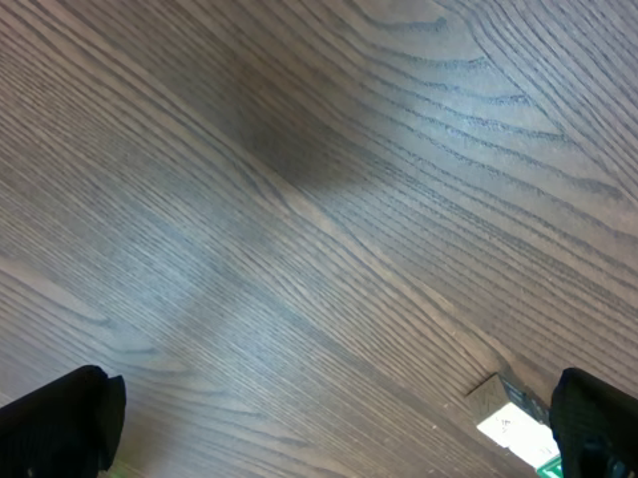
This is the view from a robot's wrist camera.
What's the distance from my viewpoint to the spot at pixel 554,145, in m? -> 0.244 metres
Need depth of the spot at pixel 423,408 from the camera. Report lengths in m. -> 0.323 metres
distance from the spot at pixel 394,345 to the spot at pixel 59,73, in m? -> 0.267 metres
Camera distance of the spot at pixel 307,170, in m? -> 0.257 metres
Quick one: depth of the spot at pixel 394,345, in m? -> 0.302 metres
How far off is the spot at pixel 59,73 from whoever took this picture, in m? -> 0.242 metres
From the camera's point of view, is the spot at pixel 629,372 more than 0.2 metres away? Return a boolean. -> true
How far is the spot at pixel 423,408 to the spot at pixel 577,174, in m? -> 0.194 metres
